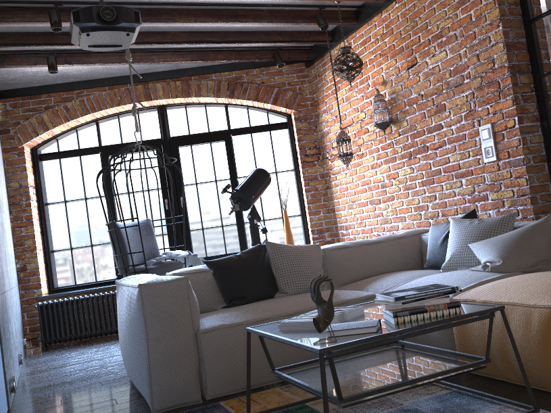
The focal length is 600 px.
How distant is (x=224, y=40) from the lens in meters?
5.54

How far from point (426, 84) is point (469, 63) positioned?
0.53 meters

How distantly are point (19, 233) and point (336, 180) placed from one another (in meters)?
3.38

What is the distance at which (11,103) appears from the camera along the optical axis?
6.46 m

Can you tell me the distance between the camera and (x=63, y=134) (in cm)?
669

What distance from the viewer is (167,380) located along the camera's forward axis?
9.86ft

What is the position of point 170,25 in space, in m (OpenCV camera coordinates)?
(-0.91, -1.58, 5.24)

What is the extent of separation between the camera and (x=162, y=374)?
3.00 m

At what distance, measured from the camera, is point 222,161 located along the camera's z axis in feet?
146

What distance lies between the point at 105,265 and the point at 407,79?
40.4 meters

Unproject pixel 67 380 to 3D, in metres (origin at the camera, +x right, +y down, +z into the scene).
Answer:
(-1.45, 1.22, 4.27)

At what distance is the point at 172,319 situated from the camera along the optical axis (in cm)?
304

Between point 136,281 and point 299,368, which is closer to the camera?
point 299,368

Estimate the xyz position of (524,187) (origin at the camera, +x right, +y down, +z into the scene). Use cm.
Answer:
(163, -12, 387)

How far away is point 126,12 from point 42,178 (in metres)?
3.55

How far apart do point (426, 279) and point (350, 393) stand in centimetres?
145

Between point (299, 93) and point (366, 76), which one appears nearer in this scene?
point (366, 76)

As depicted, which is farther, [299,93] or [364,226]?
[299,93]

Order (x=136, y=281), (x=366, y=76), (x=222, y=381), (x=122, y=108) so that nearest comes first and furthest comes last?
(x=222, y=381) < (x=136, y=281) < (x=366, y=76) < (x=122, y=108)

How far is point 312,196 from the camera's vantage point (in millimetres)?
6573

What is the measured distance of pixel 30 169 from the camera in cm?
655

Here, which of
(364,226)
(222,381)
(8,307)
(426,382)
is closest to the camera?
(426,382)

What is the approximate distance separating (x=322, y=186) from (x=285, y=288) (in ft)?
9.72
